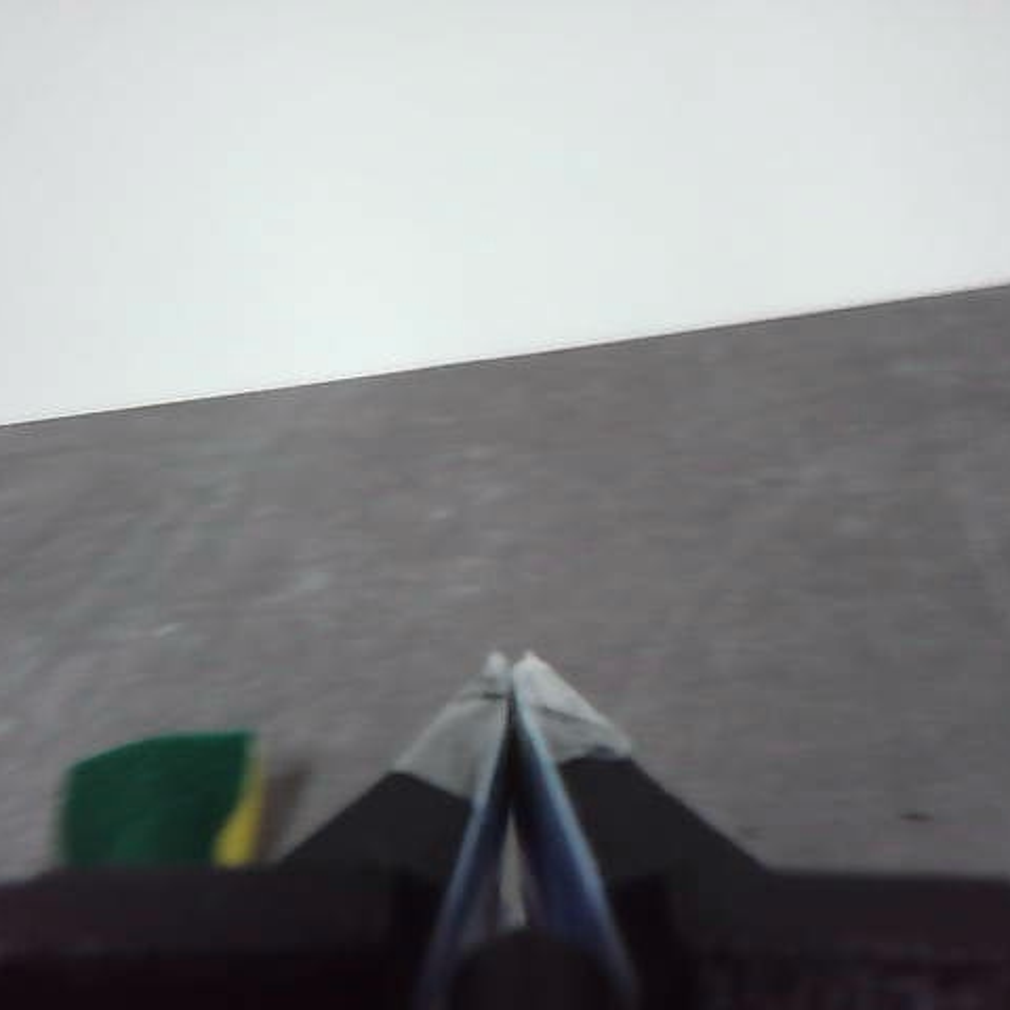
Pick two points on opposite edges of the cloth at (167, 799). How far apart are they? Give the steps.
Physical size ~ 6.8 cm
Edges: (61, 802), (265, 797)
Size in pixels = sqrt((265 - 61)**2 + (802 - 797)**2) = 204 px
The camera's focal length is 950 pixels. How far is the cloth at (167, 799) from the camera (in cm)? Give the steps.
Distance from the camera = focal length * physical size / size in pixels = 950 * 6.8 / 204 = 31.7 cm
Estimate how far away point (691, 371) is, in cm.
69.2
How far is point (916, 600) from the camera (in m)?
0.402
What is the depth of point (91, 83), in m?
0.710
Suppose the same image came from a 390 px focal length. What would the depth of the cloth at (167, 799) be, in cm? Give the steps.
Distance from the camera = focal length * physical size / size in pixels = 390 * 6.8 / 204 = 13.0 cm
